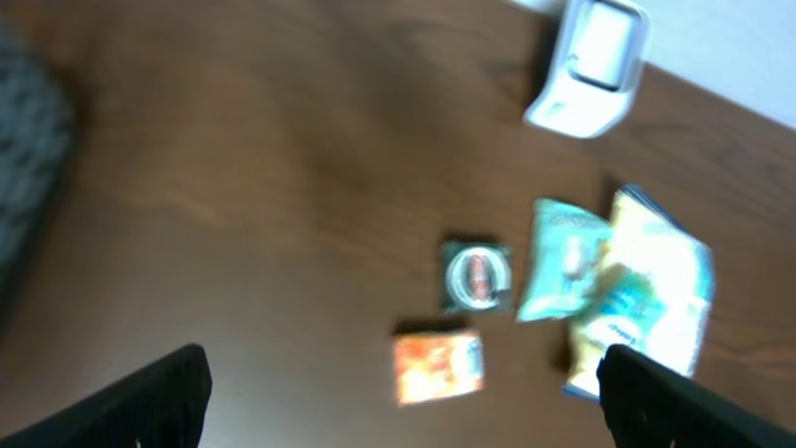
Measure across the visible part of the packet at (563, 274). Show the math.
Physical span ≈ 11.3 cm
Opposite edges: (557, 317), (574, 207)
Span in the image = √((574 - 557)² + (317 - 207)²) = 111 px
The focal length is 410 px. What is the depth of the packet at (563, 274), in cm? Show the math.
Distance from the camera = focal length · physical span / span in the image = 410 · 11.3 / 111 = 41.7 cm
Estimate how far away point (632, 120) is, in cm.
48.8
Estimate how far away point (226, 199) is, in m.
0.348
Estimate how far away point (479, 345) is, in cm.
38.2
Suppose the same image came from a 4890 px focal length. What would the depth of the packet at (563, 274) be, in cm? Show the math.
Distance from the camera = focal length · physical span / span in the image = 4890 · 11.3 / 111 = 497.8 cm
